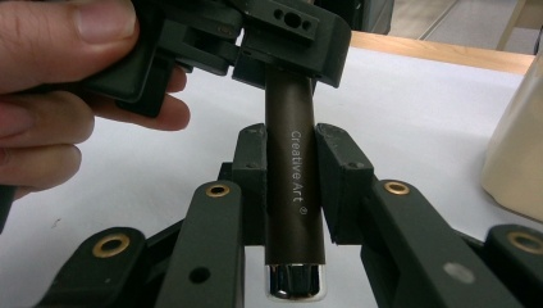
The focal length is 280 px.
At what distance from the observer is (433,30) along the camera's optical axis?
192.4 cm

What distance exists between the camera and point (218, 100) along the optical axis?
0.309m

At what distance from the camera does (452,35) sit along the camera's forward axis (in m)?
1.836

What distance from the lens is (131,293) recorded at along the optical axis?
5.2cm

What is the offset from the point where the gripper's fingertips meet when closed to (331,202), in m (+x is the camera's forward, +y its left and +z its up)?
(-0.031, -0.009, -0.008)

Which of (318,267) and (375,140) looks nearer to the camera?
(318,267)

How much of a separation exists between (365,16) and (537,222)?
1406 mm

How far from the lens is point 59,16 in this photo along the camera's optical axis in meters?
0.072

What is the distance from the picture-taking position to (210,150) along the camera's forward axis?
249 millimetres

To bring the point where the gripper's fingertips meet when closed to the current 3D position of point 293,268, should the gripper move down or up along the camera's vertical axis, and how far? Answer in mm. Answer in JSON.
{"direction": "down", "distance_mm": 25}

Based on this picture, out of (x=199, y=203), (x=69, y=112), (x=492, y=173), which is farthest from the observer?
(x=492, y=173)

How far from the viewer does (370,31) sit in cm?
145.9

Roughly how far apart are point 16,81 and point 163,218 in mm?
142

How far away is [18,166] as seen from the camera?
0.289 feet

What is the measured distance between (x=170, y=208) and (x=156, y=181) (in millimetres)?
34

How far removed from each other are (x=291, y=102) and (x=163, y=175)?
169mm

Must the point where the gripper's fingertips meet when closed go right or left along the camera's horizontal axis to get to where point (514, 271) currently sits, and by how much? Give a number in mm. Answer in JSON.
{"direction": "right", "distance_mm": 38}

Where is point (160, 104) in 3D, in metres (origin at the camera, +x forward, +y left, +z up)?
(0.117, 0.047, 0.021)

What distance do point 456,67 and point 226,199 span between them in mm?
340

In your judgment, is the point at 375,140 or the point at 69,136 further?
the point at 375,140

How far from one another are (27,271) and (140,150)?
11.7cm

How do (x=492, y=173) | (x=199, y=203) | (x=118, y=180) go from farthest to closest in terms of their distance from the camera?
(x=118, y=180) > (x=492, y=173) > (x=199, y=203)

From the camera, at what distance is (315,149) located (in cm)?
9.7

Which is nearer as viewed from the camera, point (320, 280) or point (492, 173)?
point (320, 280)

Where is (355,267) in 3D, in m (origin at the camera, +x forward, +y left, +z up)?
(0.160, -0.049, -0.066)

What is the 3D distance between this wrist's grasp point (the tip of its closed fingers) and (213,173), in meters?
0.129

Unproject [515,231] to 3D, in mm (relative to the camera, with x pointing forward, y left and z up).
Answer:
(60, -53, -17)
